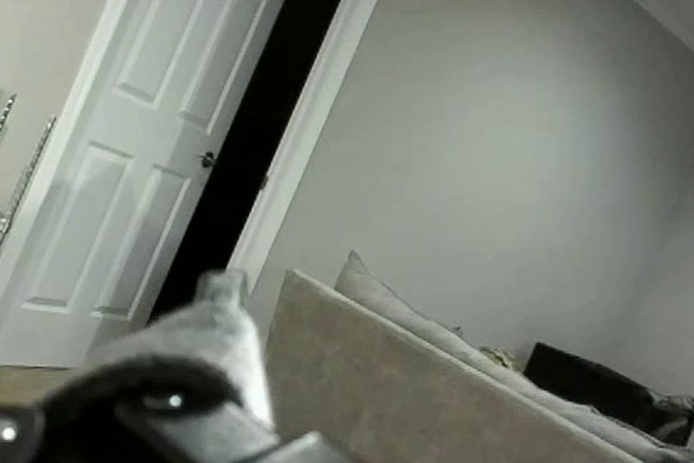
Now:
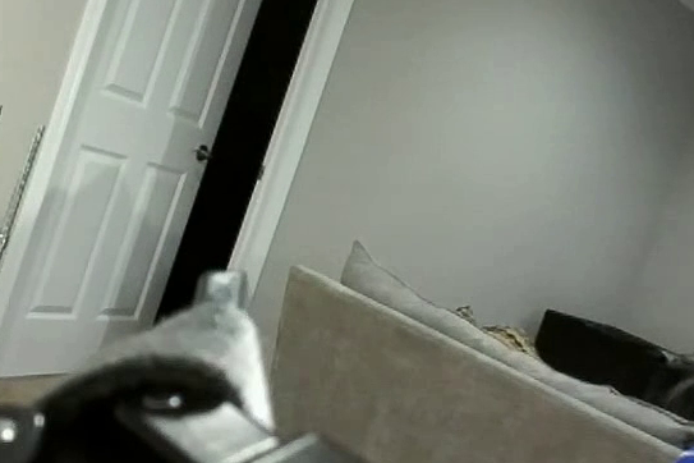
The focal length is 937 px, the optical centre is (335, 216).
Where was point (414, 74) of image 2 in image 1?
[423, 98]
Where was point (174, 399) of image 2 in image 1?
on the gripper
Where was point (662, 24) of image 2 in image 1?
[671, 69]
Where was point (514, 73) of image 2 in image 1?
[521, 105]
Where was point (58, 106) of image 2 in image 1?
[70, 100]
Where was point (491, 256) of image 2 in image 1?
[486, 284]
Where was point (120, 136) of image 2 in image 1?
[129, 135]
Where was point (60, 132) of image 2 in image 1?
[70, 125]
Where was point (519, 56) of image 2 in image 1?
[527, 89]
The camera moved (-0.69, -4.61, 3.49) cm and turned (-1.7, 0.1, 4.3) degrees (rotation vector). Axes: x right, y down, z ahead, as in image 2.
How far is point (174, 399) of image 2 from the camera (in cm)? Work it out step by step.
In image 1: it moves with the camera, so can't triangulate
Depth by eye ≈ 11.4 cm
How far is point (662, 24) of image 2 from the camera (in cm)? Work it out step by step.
In image 1: (671, 69)
Lens distortion: small
Corrected for the turn = (671, 69) rotated by (1.7, -0.1, -4.3) degrees = (658, 16)
Parallax in y = 16 − 24 = -8 px, too small to triangulate
Depth by eye ≈ 452.4 cm
